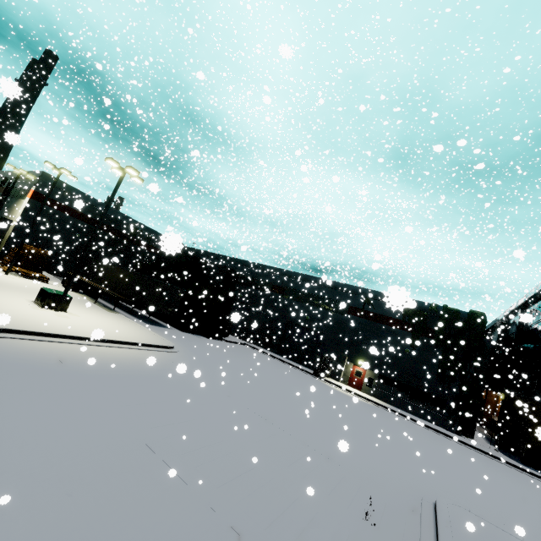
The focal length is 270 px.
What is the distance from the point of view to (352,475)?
968 cm

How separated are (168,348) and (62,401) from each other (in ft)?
33.6

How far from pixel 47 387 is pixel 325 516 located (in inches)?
344

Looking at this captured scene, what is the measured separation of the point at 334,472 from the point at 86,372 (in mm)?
9735

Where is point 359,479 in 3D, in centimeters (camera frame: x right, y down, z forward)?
(315, 738, 955)

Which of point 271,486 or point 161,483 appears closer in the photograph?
point 161,483

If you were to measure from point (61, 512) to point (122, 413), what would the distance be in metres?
3.84

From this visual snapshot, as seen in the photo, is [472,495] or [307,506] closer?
[307,506]

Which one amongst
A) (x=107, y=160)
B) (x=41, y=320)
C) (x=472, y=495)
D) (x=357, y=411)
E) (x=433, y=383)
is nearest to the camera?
(x=472, y=495)

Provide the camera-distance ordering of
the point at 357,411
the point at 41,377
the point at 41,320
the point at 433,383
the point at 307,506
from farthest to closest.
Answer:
1. the point at 433,383
2. the point at 357,411
3. the point at 41,320
4. the point at 41,377
5. the point at 307,506

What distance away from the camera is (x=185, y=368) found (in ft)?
15.7

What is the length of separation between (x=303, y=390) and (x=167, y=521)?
16.3 m

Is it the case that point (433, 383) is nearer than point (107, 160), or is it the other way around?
point (107, 160)

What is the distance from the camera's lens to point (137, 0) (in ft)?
55.8

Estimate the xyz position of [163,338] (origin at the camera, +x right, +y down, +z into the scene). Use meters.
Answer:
(-7.69, 4.89, 19.45)

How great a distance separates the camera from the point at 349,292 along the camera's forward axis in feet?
105

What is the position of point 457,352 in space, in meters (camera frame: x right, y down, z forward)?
(17.65, 7.77, 25.50)

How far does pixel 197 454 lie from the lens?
7.58 m

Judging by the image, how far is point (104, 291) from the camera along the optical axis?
2430 centimetres

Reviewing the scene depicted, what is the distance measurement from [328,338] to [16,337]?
2747 cm

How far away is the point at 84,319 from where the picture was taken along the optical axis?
55.1ft

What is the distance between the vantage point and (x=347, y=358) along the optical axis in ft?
98.4

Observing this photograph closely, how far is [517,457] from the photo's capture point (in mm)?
23203
